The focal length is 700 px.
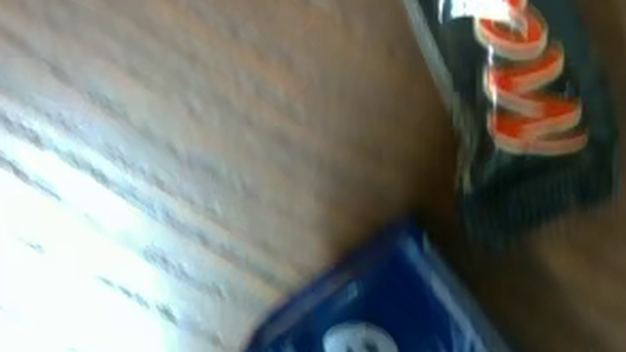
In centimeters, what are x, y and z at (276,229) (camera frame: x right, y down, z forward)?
(-0.7, 1.1, 13.9)

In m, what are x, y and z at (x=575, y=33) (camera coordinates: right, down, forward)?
(0.043, -0.024, 0.110)

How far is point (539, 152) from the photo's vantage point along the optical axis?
0.115 metres

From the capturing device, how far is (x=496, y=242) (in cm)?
12.2

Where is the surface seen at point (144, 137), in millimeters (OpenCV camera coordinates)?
(-31, -7, 139)

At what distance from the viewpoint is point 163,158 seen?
0.457 feet

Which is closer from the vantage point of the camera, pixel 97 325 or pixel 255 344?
pixel 255 344

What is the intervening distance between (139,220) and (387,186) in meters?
0.048

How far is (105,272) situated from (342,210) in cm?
4.9

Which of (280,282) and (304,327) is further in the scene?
(280,282)

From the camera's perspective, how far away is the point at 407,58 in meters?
0.130

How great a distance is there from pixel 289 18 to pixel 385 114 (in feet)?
0.080

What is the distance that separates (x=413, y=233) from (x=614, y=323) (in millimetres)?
51

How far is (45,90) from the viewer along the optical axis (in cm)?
14.0

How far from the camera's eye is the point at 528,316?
5.34 inches

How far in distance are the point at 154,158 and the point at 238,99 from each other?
0.065 ft

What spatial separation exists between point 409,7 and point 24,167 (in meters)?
0.079

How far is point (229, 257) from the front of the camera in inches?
5.57

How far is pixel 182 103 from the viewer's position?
0.137m

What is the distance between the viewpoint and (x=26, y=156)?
0.469 ft

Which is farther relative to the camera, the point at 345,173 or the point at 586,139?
the point at 345,173
